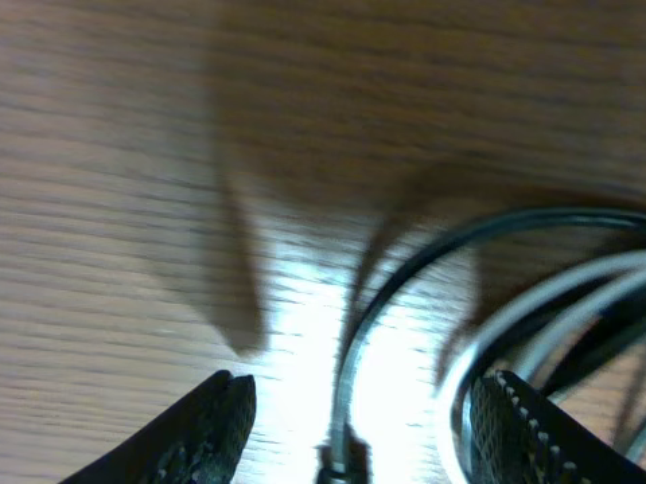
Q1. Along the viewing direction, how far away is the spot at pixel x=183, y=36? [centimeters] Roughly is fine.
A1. 8 centimeters, roughly.

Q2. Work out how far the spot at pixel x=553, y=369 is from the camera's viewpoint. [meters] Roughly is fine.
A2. Depth: 0.10 meters.

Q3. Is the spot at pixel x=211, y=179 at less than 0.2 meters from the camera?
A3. Yes

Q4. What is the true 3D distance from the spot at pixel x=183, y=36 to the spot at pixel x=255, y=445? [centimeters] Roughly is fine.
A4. Roughly 10 centimeters.

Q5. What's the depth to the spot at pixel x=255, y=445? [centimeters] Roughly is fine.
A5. Looks like 12 centimeters.

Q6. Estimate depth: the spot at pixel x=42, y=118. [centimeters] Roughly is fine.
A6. I'd estimate 9 centimeters.

